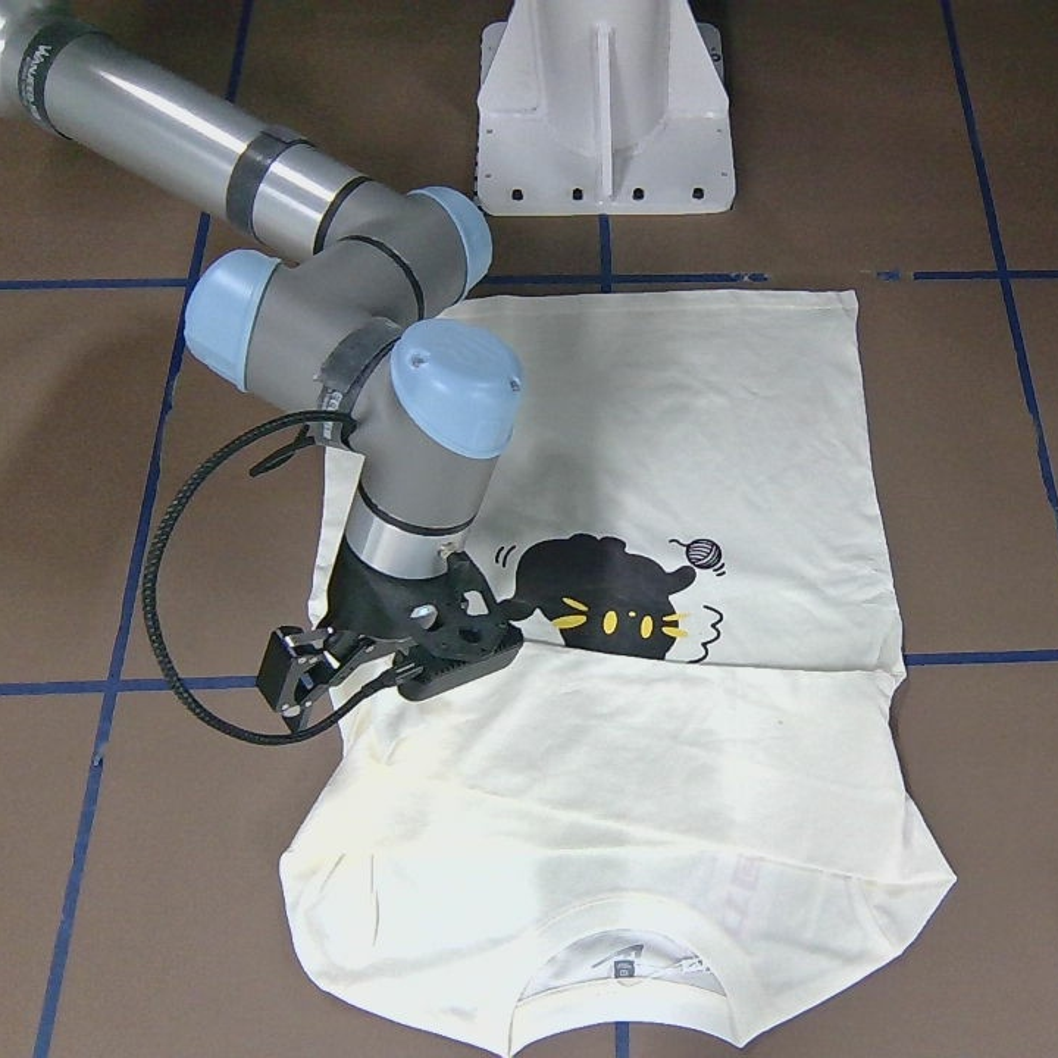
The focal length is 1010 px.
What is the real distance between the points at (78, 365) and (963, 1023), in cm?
93.1
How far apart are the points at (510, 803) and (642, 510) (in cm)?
27.1
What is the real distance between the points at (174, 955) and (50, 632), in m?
0.283
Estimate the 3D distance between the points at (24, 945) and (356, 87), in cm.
86.3
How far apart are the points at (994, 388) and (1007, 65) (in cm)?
43.6
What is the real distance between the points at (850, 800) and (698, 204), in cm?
60.2
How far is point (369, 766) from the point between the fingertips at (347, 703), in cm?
5.0
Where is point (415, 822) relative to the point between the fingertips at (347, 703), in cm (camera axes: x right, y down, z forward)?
4.8, 9.2, 1.0
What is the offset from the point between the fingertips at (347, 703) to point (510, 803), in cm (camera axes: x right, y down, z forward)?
12.0, 8.0, 1.7
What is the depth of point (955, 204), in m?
1.061
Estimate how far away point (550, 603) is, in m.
0.850
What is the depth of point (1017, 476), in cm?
92.4
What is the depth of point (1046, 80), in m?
1.138
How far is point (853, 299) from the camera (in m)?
0.999
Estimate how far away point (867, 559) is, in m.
0.881
